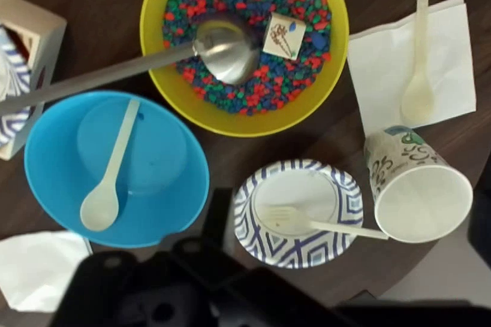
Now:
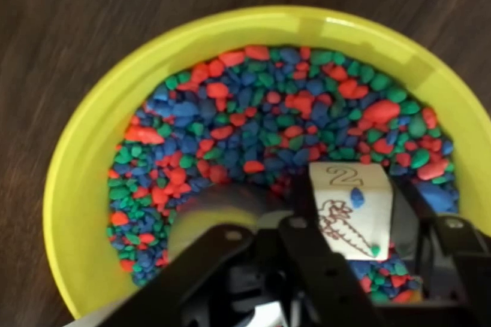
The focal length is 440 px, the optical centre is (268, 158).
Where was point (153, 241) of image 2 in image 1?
[182, 34]
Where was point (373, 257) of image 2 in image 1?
[290, 57]
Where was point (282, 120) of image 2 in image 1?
out of view
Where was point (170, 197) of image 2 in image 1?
[195, 12]
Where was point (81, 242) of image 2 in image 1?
[153, 20]
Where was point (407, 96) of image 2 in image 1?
out of view
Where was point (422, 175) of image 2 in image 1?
[315, 27]
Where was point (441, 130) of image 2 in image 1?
[327, 7]
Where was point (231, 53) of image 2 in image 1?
out of view
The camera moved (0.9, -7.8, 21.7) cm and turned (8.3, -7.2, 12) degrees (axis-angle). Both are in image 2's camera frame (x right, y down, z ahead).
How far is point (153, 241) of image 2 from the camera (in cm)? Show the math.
In image 1: (182, 34)
Lens distortion: small
With the camera's turn undone = (182, 34) rotated by (-8.3, 7.2, -12) degrees = (223, 116)
Parallax in y = 116 − 241 = -125 px
Pixels from centre = 116 − 158 = -42 px
Depth = (focal length × move down − pixels from centre × move ahead) ÷ parallax = (440 × (-7.8) − (-42) × 21.7) ÷ (-125) = (-3432 − (-911.4)) ÷ (-125) = -2520.6 ÷ (-125) = 20.2 cm
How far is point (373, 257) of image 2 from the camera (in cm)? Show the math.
In image 1: (290, 57)
Lens distortion: small
With the camera's turn undone = (290, 57) rotated by (-8.3, 7.2, -12) degrees = (330, 113)
Parallax in y = 113 − 257 = -144 px
Pixels from centre = 113 − 158 = -45 px
Depth = (focal length × move down − pixels from centre × move ahead) ÷ parallax = (440 × (-7.8) − (-45) × 21.7) ÷ (-144) = (-3432 − (-976.5)) ÷ (-144) = -2455.5 ÷ (-144) = 17.1 cm
